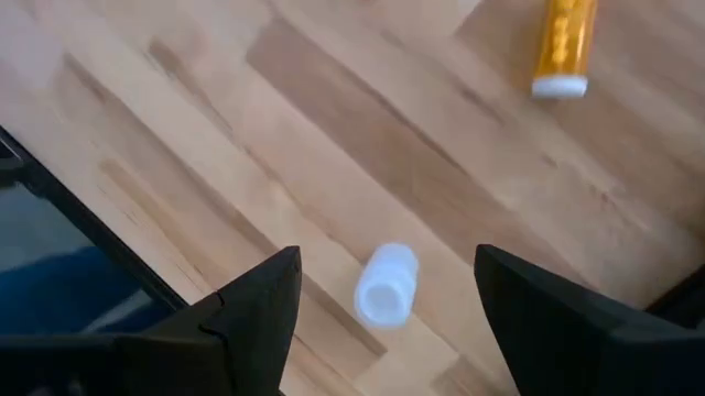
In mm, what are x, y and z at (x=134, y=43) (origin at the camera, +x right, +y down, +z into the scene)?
(-167, -114, 262)

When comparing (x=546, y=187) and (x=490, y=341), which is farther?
(x=490, y=341)

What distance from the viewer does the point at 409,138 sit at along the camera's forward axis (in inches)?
9.24

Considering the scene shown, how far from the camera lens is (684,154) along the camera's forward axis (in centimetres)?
20.5

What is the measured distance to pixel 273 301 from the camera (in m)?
0.080

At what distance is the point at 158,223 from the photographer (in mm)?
286

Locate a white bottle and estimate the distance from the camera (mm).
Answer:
[384,287], 191 mm

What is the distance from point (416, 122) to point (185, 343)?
0.205m

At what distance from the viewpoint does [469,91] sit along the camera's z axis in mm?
222

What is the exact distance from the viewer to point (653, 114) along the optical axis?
0.205 m

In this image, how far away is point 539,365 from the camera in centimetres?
7.5

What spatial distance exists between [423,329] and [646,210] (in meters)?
0.161

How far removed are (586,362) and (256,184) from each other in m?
0.235

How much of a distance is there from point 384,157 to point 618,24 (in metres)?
0.154

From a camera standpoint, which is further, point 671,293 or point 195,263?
point 195,263

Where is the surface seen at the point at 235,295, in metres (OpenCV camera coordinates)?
(-0.025, 0.020, 0.072)

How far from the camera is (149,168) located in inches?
10.96
